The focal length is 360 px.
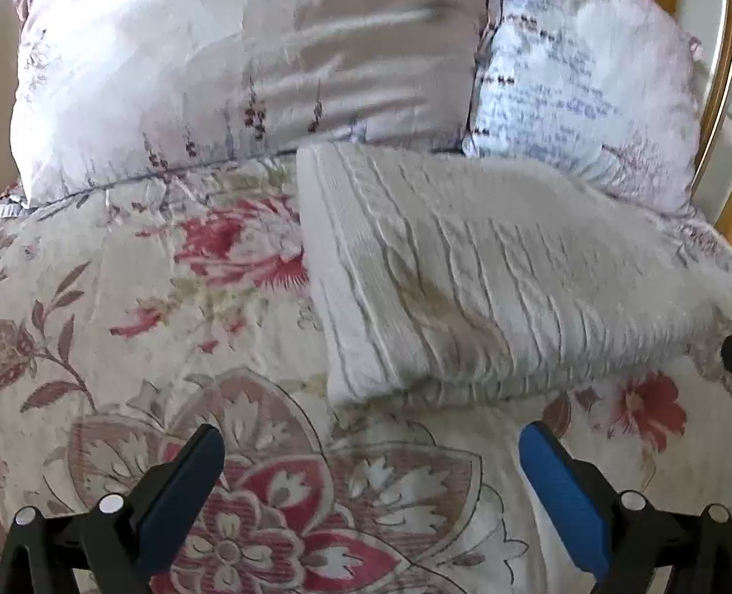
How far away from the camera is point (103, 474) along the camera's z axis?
4.19 inches

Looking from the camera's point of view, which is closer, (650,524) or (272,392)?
(650,524)

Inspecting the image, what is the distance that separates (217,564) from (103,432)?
8.0cm

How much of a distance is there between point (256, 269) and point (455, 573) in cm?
18.3

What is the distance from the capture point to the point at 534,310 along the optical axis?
0.140 meters

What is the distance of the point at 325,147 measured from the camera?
238 mm

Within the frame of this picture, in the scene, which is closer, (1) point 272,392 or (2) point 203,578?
(2) point 203,578

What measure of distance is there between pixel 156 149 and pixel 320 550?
1.096 ft

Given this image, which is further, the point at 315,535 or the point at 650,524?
the point at 315,535

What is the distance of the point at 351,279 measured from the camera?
13.8cm

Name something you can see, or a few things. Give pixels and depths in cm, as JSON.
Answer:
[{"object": "floral quilt", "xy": [82, 310], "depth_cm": 17.5}, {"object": "folded white ribbed garment", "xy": [491, 286], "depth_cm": 14.5}]

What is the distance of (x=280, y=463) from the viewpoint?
122 millimetres

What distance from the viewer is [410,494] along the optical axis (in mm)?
116

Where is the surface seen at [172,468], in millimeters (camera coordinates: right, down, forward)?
(-50, 43, 75)

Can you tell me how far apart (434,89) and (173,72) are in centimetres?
24.3

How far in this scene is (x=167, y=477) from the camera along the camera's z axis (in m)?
0.071

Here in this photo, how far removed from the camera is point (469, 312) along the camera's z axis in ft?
0.461

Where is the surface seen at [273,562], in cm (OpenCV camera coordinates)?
(-3.3, 9.0, 9.6)
